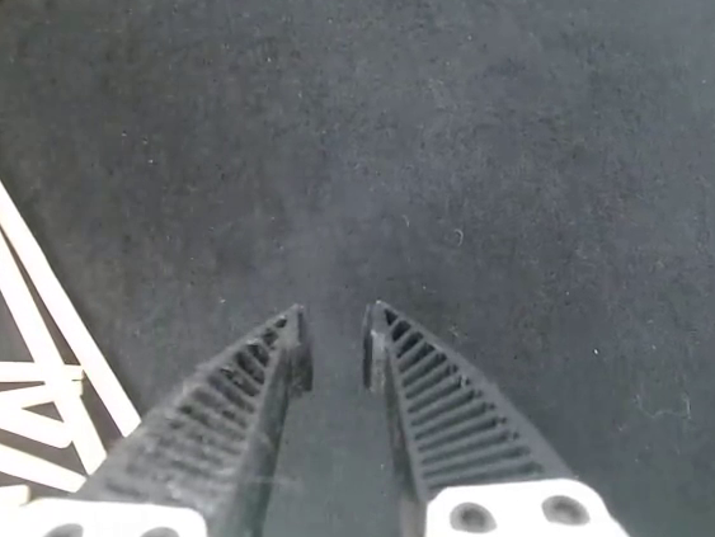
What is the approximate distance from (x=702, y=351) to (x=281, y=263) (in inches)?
5.57

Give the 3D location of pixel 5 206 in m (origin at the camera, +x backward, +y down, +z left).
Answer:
(-0.170, -0.018, 0.103)

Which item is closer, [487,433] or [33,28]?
[487,433]

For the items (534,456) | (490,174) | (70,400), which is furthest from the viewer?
(490,174)

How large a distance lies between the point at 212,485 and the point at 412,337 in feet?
0.185

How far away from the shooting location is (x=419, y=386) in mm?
109

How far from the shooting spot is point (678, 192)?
0.656 feet

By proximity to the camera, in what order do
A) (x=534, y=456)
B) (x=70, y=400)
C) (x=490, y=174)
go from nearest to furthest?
1. (x=534, y=456)
2. (x=70, y=400)
3. (x=490, y=174)

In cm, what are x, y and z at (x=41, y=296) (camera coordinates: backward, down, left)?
(-16.8, 0.8, 9.1)

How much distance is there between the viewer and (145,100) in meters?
0.181

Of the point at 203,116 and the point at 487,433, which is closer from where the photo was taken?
the point at 487,433

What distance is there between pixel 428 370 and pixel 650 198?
0.420ft

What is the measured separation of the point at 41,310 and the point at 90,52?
82 millimetres

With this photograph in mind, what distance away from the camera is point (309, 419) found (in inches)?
6.84

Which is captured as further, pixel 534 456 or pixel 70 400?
pixel 70 400

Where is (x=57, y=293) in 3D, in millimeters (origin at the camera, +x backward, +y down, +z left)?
(-168, 7, 87)

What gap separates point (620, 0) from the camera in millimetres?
207

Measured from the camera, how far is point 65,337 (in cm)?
16.7

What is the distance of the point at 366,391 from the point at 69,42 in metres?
0.143

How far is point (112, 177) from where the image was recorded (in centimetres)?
17.6

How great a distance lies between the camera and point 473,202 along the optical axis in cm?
19.0

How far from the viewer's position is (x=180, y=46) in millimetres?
185

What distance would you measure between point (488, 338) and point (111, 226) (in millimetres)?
121
